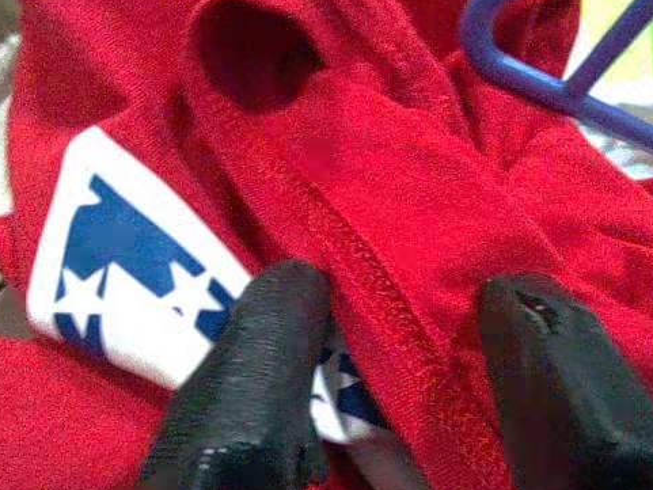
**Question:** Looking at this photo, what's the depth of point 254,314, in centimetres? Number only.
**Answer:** 8.0

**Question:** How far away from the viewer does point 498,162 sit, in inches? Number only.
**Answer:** 5.2

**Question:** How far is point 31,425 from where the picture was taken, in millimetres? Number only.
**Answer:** 95

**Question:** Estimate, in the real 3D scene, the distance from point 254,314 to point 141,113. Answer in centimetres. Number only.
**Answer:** 5.9

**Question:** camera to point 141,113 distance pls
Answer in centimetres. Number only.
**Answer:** 11.6

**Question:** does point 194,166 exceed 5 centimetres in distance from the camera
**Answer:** Yes.

